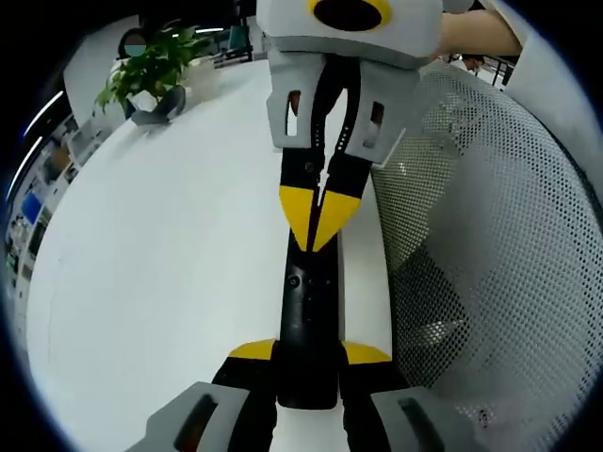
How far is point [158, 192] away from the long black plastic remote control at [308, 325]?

roughly 26 centimetres

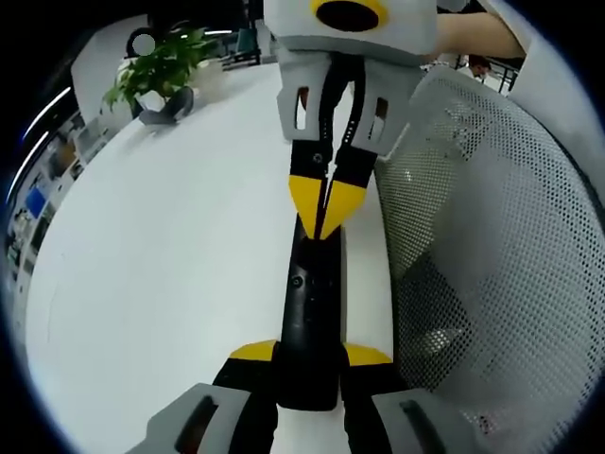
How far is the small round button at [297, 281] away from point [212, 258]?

roughly 8 centimetres

